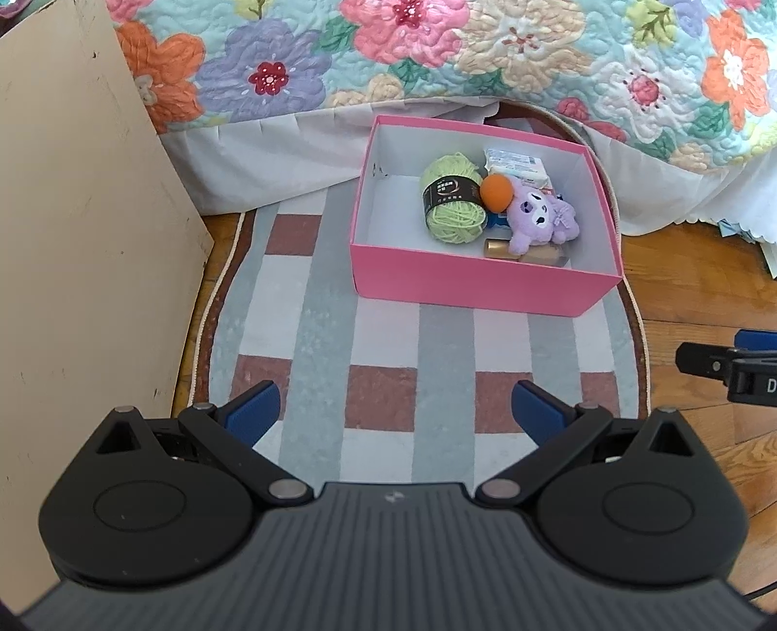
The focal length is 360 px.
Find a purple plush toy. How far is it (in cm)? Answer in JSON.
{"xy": [539, 219], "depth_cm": 39.1}
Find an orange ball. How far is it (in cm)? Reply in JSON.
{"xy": [497, 190], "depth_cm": 39.3}
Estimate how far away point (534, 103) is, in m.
0.403
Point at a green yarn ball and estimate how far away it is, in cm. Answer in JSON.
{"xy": [452, 204], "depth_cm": 39.5}
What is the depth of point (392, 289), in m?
0.393
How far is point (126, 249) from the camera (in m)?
0.269
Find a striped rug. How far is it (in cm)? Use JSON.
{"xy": [384, 350], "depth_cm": 39.0}
